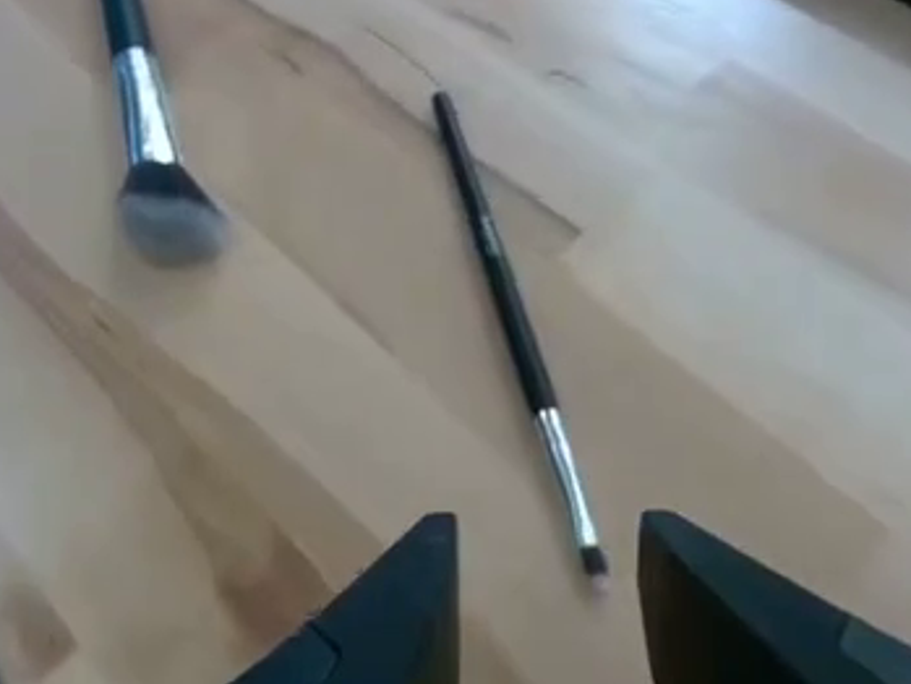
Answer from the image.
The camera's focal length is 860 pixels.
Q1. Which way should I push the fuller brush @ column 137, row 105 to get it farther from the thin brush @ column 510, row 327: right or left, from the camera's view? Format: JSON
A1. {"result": "left"}

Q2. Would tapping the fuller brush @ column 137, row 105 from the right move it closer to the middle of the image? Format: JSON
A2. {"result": "no"}

